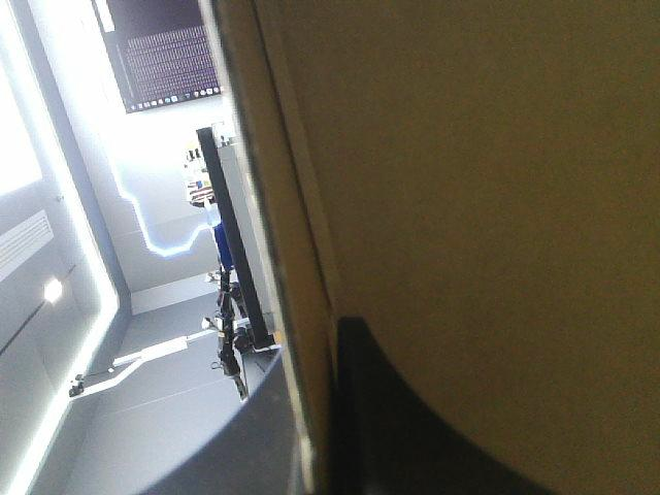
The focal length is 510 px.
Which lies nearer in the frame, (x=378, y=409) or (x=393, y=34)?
(x=378, y=409)

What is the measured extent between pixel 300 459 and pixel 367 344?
1.44 inches

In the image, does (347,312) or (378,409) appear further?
(347,312)

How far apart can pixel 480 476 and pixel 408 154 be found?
86 millimetres

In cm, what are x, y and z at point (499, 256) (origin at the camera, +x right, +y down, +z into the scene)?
(4.7, 0.9, 13.9)

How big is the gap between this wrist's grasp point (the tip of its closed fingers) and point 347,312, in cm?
2.0

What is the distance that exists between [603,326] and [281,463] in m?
0.116

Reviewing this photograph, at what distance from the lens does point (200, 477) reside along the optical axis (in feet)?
0.201

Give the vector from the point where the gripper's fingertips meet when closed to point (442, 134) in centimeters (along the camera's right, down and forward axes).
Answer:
(2.9, -5.4, 1.2)

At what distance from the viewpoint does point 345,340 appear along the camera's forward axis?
10.3 centimetres

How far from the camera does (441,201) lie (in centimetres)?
13.5

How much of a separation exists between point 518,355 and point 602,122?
0.067 meters

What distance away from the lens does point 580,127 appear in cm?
13.4

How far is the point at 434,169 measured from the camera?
0.133 m

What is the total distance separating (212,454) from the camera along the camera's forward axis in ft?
0.222

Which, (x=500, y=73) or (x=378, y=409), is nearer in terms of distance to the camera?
(x=378, y=409)

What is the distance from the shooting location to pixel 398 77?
5.08 inches

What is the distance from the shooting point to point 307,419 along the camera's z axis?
7.8 cm

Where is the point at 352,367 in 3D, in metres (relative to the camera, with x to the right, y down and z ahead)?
(0.005, 0.026, 0.092)

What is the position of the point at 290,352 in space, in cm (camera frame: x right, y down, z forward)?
(-0.6, 2.3, 9.0)

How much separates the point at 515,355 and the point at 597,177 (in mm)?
53

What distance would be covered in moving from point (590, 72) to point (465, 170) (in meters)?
0.040

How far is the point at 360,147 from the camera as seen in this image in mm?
131
